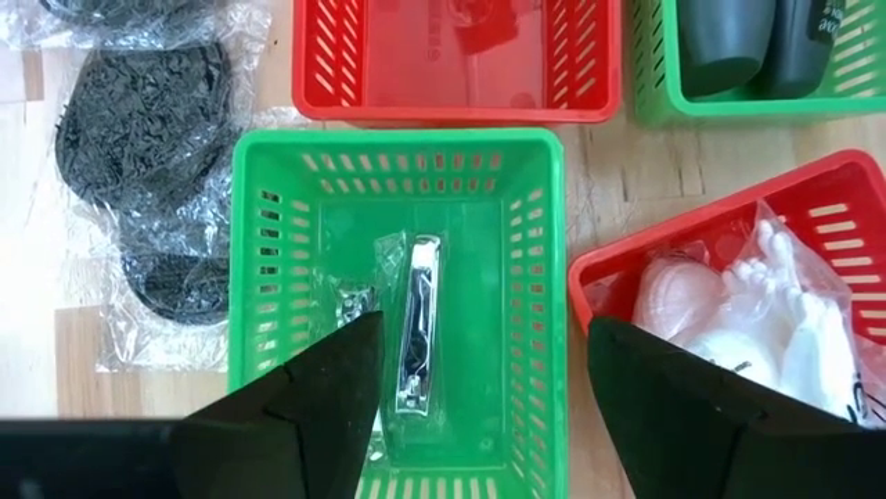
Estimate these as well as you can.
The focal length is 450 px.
- what's the forward distance to the black disc seen at <146, 133> from the fingertips along the gripper's axis
A rough figure will do.
- 11 cm
- Would moving the gripper 6 cm in its pointing direction leave it still before the red basket seen at <420, 61>?
- yes
- Can you see if the green basket seen at <334, 187> is left of the fingertips?
- yes
- How far to the side of the end effector does the red basket seen at <420, 61> lie? A rough figure will do.
- left 2 cm
- What's the horizontal offset of the black disc seen at <146, 133> from the tool tip in this view? A rough figure will do.
- left 14 cm
